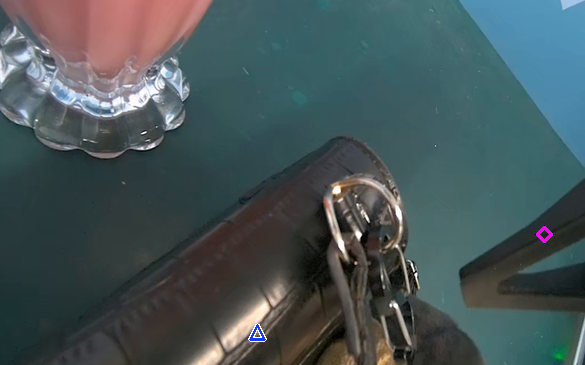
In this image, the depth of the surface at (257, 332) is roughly 12.0 centimeters.
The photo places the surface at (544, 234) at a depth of 11.9 centimeters.
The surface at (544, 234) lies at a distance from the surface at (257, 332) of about 9.9 centimeters.
